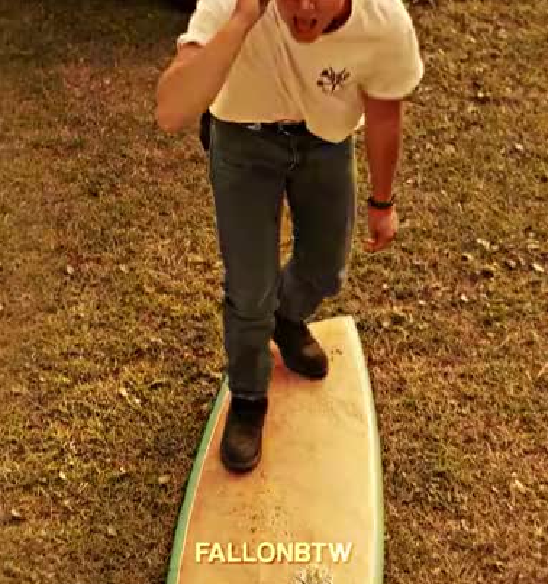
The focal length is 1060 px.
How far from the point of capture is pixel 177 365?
211 inches

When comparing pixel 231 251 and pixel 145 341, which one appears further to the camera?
pixel 145 341

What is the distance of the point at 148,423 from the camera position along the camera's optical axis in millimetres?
5110

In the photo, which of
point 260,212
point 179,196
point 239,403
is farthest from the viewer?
point 179,196

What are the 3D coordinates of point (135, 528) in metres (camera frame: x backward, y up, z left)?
(-4.72, -1.04, 0.61)

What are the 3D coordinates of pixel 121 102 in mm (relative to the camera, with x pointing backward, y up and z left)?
(-6710, 1213, 978)

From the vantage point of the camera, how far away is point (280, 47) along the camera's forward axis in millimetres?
3626

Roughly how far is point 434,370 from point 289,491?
3.64 ft

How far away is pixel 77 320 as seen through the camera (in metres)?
5.53

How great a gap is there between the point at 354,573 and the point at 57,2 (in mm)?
4793

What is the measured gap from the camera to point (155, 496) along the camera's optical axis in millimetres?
4829

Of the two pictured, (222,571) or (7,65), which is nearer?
(222,571)

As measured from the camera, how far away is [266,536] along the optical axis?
4.54 meters

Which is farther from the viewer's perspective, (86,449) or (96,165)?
(96,165)

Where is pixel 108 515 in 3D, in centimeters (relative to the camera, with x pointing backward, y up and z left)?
(-476, -99, 74)

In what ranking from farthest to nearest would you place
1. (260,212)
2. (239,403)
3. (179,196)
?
(179,196), (239,403), (260,212)

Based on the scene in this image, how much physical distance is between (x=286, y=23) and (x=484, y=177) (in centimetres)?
304

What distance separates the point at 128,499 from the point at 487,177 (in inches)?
115

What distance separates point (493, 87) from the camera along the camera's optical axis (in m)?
6.89

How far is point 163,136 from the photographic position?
6.52 m

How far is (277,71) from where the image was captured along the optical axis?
3691 mm

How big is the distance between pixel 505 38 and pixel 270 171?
12.8 ft

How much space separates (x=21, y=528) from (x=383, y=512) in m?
1.60
